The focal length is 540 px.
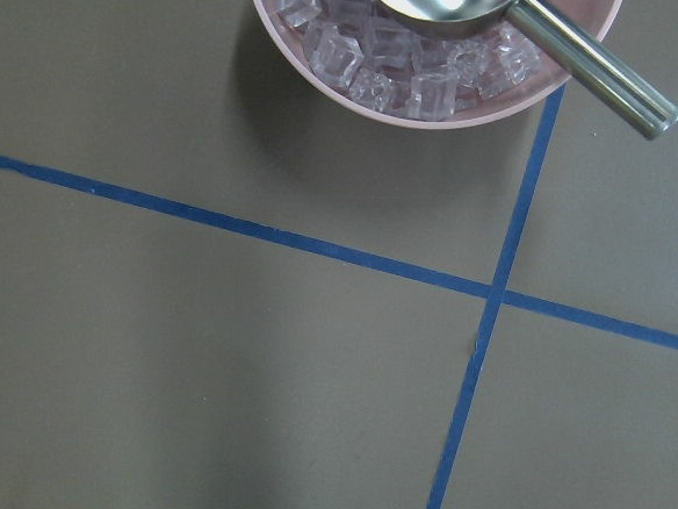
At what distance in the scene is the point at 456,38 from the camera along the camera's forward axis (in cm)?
28.7

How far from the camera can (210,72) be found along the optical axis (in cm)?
36.4

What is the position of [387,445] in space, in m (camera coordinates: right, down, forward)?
(0.034, 0.137, 0.385)

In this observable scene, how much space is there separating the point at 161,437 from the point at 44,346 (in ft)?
0.340

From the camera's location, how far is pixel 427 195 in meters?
0.374

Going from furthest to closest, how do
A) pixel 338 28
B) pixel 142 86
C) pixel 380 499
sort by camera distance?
pixel 380 499
pixel 142 86
pixel 338 28

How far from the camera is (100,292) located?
0.370 meters

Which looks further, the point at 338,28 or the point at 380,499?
the point at 380,499

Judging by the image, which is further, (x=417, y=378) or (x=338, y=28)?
(x=417, y=378)

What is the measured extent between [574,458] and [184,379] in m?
0.285

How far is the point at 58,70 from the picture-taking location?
0.360 metres

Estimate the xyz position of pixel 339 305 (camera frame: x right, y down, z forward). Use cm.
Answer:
(0.0, 3.5, 37.7)

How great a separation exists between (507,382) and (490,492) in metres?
0.081

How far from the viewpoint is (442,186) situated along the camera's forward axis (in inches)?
14.73

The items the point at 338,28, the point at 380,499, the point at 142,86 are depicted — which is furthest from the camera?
the point at 380,499

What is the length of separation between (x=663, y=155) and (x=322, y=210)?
24.1 cm

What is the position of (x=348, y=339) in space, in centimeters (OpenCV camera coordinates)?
(0.7, 6.0, 37.9)

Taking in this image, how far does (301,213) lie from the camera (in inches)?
14.64

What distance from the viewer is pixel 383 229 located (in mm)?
375

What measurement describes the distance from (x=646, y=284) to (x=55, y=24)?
0.446 m

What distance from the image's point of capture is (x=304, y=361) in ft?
1.242

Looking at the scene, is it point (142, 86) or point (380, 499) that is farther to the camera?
point (380, 499)

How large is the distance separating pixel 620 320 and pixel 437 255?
0.139 meters
